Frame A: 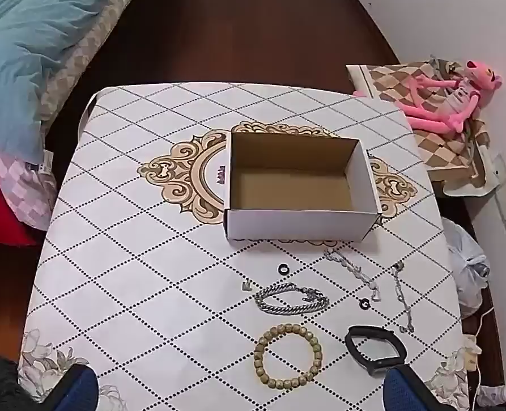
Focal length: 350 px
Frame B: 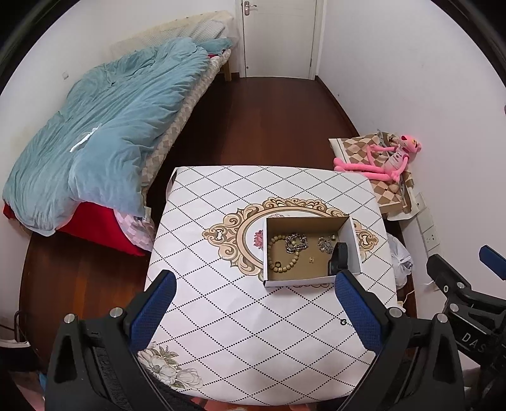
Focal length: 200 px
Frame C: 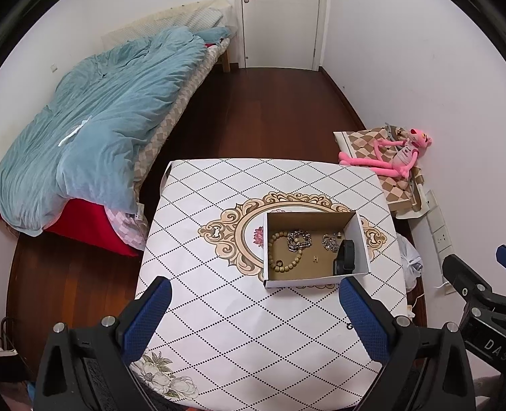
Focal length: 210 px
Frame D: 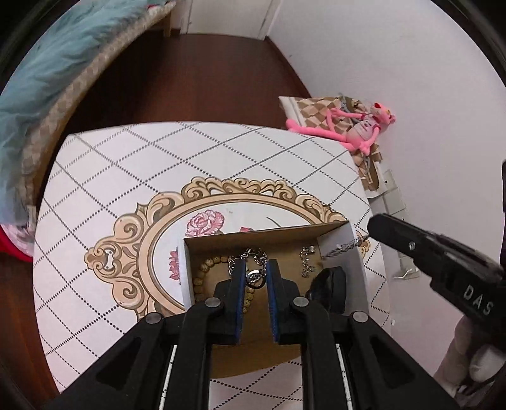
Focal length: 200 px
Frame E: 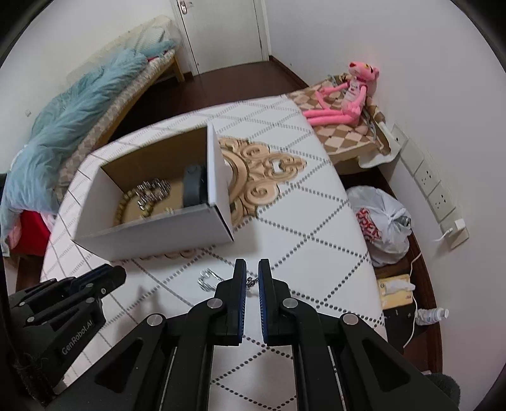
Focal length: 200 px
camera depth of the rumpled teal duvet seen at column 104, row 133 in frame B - 39.8 cm
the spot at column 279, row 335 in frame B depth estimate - 31.0 cm
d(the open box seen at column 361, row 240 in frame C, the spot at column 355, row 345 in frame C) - 19.9 cm
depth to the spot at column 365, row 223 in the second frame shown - 42.6 cm
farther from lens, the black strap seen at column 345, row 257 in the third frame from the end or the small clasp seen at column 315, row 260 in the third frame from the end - the small clasp
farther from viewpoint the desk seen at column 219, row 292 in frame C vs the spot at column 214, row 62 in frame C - the spot at column 214, row 62 in frame C
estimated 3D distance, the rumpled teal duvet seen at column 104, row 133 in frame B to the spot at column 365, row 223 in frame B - 75.3 cm
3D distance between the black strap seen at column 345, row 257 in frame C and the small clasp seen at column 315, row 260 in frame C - 6.6 cm
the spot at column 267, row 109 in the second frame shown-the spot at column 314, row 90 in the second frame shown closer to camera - the spot at column 267, row 109 in the second frame shown
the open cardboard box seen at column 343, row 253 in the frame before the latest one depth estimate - 20.4 cm
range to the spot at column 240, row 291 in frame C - 34.5 cm
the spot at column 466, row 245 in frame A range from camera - 77.6 cm
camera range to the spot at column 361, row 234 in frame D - 28.6 cm
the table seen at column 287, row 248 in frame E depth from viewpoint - 18.8 cm
